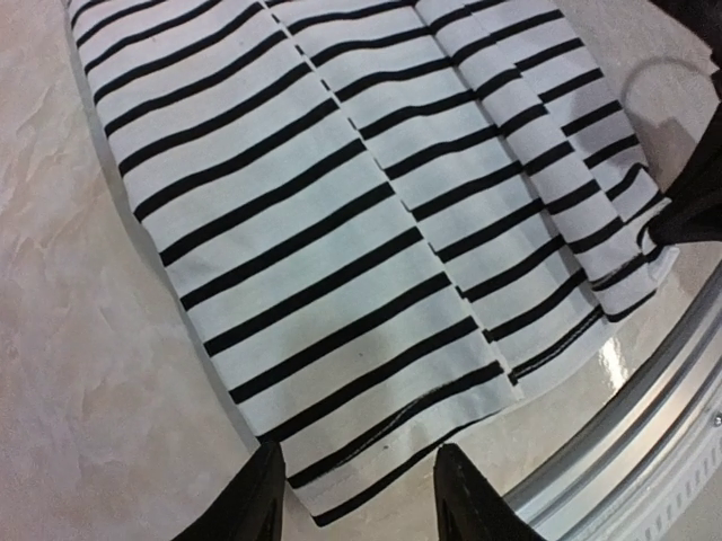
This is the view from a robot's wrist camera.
The soft black-and-white striped garment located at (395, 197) right of the gripper? yes
Given the gripper's current pointing direction, how far ahead of the fingertips is the soft black-and-white striped garment? No need to be exact. Reply in plain English. Estimated 72 mm.
wrist view, how much up or down to line the jaws with the soft black-and-white striped garment? No need to be exact. Reply in plain English. Roughly 51 mm up.
